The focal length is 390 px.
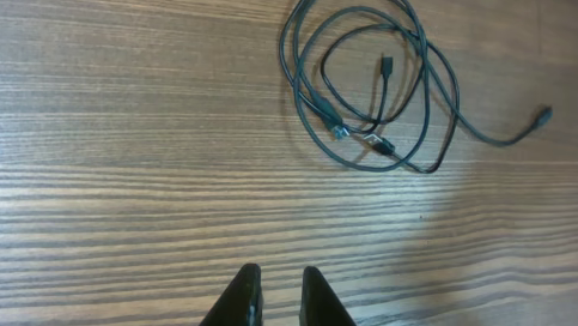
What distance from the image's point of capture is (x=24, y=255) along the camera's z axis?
9.92 inches

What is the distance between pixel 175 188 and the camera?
0.290m

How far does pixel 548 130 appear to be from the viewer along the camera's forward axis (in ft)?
1.480

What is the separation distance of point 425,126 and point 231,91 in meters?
0.190

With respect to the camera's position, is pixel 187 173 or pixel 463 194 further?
pixel 463 194

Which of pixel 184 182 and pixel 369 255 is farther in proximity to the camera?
pixel 369 255

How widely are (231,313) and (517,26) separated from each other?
499 mm

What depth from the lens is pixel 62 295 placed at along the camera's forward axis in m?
0.259

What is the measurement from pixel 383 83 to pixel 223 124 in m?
0.160

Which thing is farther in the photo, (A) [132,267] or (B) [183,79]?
(B) [183,79]

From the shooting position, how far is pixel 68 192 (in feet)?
0.864

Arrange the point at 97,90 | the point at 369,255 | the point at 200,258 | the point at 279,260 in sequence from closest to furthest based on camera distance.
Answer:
the point at 97,90 → the point at 200,258 → the point at 279,260 → the point at 369,255

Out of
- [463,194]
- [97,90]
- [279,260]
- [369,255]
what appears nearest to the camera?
[97,90]

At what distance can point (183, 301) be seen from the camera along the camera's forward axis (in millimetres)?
289

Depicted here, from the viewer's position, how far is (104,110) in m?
0.274

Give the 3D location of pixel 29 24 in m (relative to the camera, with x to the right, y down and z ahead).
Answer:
(-0.179, -0.095, 0.259)

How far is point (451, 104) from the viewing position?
0.397 metres

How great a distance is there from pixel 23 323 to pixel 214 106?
19.3 cm

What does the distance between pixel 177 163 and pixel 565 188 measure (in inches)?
17.35

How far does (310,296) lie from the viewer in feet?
0.254

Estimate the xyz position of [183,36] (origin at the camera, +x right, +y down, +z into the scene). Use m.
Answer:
(-0.082, -0.099, 0.298)

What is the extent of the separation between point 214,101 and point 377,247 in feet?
0.631

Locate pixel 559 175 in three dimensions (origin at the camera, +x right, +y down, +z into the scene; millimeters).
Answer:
(316, 15, 453)
